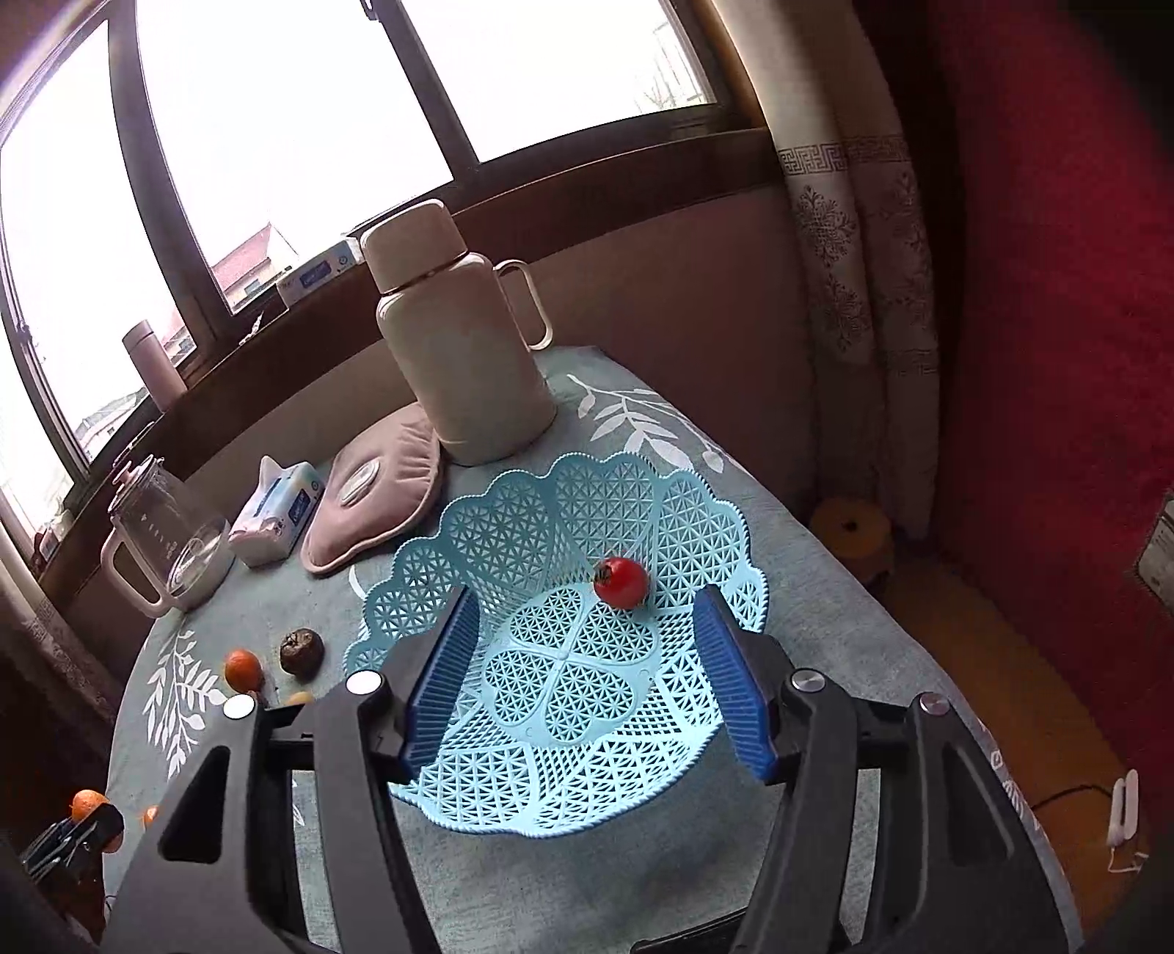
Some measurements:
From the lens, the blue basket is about 13 cm away.
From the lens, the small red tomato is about 24 cm away.
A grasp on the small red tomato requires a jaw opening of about 3 cm.
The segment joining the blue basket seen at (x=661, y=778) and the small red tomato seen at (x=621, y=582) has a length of 12 cm.
